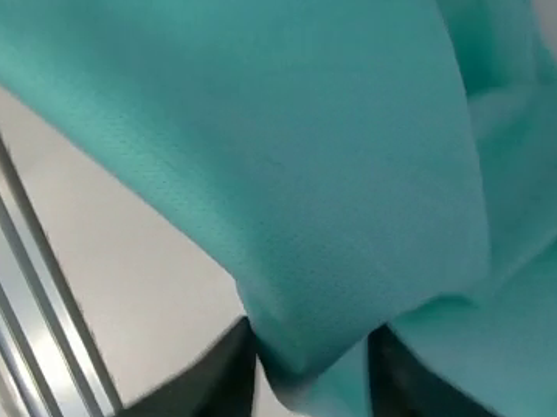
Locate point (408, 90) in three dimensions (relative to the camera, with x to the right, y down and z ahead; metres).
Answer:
(0.032, -0.029, 0.150)

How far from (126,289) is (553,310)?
24.7cm

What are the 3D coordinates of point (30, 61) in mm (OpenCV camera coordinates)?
(-45, -27, 117)

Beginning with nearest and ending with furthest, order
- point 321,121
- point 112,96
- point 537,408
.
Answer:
point 112,96 → point 321,121 → point 537,408

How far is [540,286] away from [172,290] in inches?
8.29

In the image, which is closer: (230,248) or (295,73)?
(230,248)

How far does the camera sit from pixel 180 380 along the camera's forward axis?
0.322ft

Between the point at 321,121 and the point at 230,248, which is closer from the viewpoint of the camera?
the point at 230,248

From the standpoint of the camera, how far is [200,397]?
0.090 m

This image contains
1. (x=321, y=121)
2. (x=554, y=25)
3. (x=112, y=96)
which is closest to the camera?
(x=112, y=96)

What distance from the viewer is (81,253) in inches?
15.35

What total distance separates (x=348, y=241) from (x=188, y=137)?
0.039 metres

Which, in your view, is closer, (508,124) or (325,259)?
(325,259)

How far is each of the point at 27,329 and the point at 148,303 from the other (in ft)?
0.307

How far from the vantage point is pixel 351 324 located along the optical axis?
12.6 cm

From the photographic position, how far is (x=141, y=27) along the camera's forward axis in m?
0.129

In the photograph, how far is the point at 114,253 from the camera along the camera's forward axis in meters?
0.382

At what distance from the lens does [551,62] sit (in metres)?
0.293

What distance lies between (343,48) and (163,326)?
0.881ft

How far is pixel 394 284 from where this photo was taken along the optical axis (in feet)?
0.438

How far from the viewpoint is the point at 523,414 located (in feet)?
0.874

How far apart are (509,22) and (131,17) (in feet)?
0.692

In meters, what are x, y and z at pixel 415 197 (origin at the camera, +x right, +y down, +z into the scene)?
(0.033, -0.002, 0.144)
